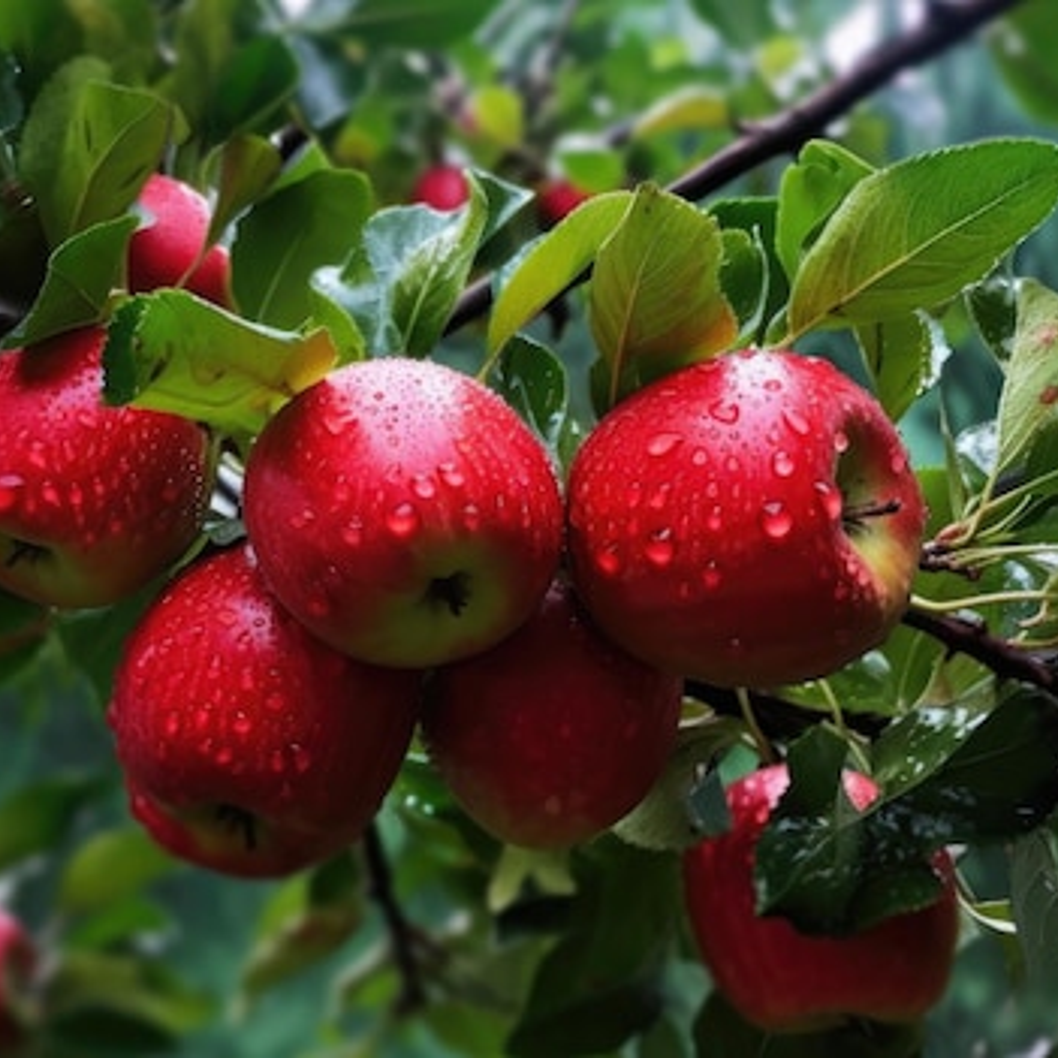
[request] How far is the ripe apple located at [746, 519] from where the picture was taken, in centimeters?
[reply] Close to 58.5 cm.
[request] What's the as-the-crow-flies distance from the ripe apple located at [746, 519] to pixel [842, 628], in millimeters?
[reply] I get 31 mm.
